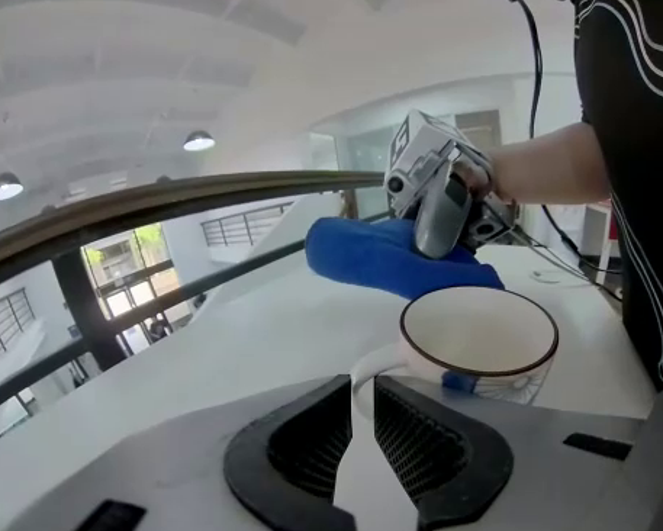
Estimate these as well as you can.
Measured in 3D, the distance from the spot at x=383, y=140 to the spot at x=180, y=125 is 4.431 meters.
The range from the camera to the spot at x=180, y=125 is 3.894 meters.
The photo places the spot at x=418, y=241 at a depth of 0.136 meters.
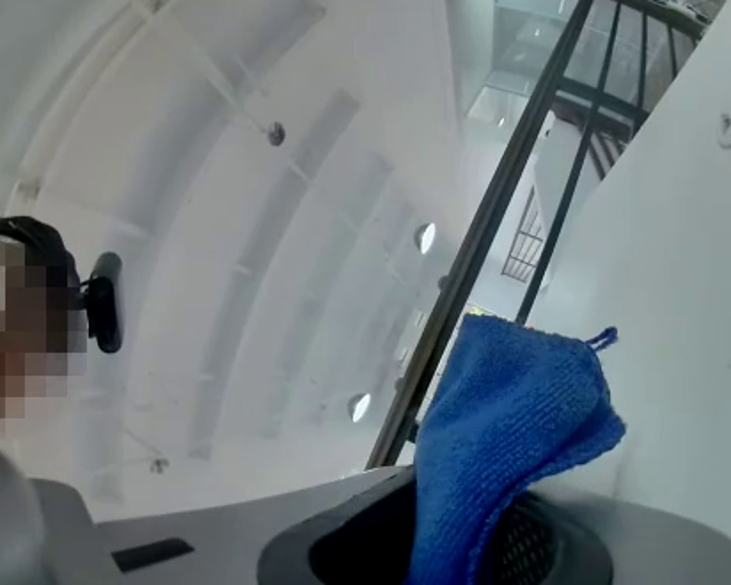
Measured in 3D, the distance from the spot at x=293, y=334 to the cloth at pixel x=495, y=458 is 4.788 meters.
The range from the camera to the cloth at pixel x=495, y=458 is 0.063 meters.
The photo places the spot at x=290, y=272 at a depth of 4.247 meters.
